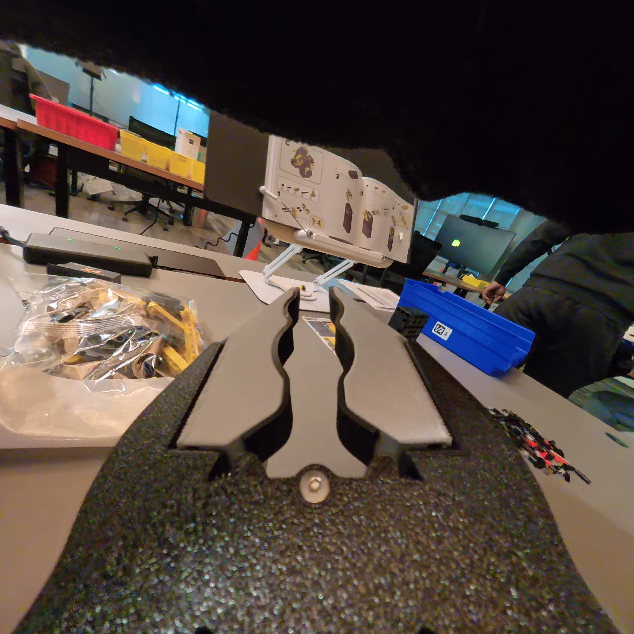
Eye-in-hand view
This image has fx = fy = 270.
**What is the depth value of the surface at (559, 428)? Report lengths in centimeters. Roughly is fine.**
I'd estimate 46 centimeters.

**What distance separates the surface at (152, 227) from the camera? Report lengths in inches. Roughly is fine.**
The surface at (152, 227) sits about 121 inches away.

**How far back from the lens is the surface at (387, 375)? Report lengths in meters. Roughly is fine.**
The depth is 0.08 meters.

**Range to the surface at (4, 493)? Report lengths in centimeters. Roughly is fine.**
It's roughly 13 centimeters from the lens.

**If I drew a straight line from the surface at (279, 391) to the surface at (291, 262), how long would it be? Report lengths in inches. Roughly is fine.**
168 inches or so.

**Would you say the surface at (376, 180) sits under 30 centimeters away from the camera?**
no

